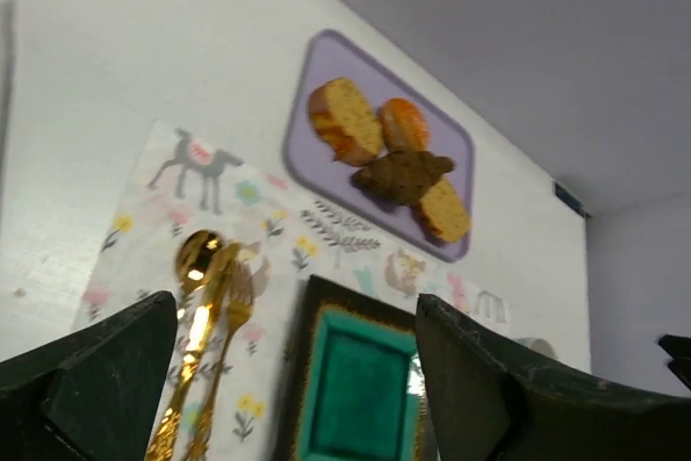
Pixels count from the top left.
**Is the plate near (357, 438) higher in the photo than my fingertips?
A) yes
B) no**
B) no

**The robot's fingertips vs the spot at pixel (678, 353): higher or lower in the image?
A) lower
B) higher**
B) higher

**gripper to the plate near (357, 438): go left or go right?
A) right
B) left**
A) right

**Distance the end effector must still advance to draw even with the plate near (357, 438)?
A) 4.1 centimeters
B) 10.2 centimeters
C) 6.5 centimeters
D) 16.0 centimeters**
C) 6.5 centimeters

